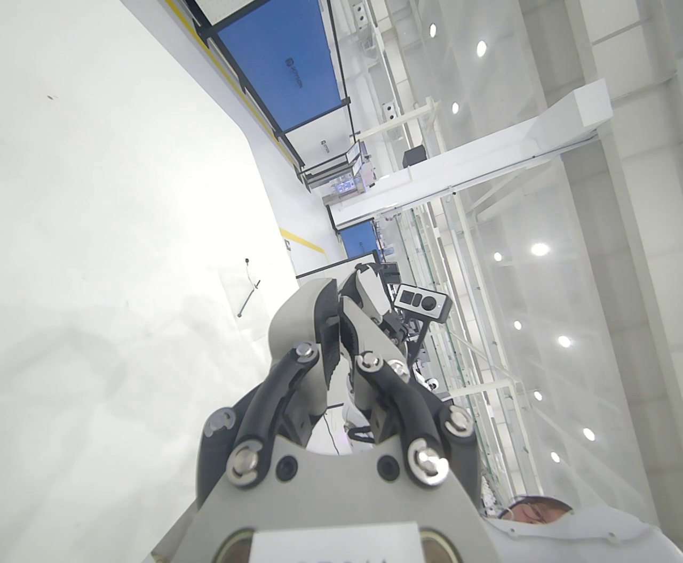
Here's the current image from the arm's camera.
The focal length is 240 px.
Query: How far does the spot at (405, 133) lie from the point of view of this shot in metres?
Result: 3.97
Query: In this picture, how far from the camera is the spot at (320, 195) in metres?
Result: 3.30
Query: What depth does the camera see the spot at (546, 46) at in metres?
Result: 2.76
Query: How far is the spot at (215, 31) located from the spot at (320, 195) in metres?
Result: 1.92
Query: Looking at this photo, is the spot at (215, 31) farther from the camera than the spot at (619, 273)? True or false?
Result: False
